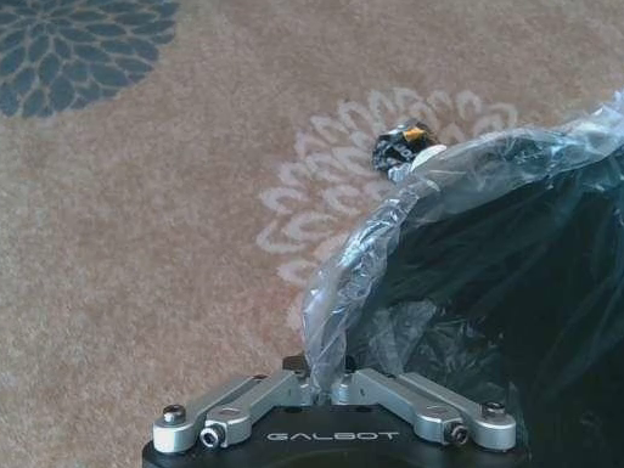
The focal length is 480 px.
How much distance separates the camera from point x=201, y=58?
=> about 67.2 cm
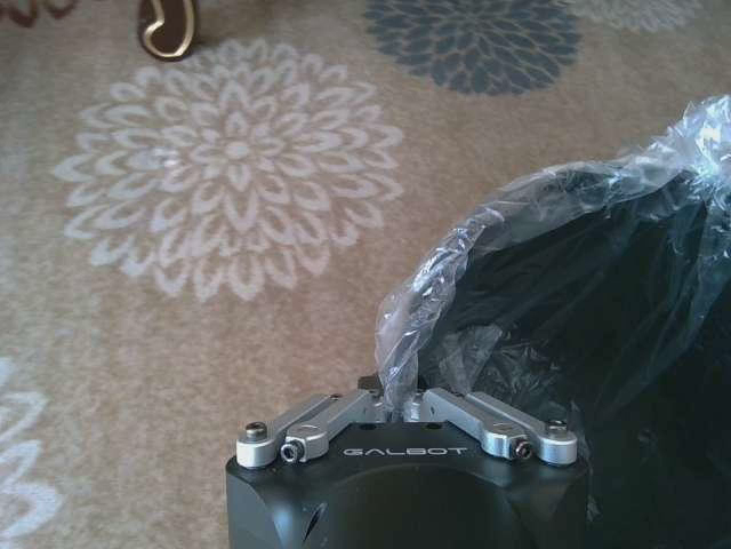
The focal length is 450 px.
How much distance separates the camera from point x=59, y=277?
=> about 51.1 cm
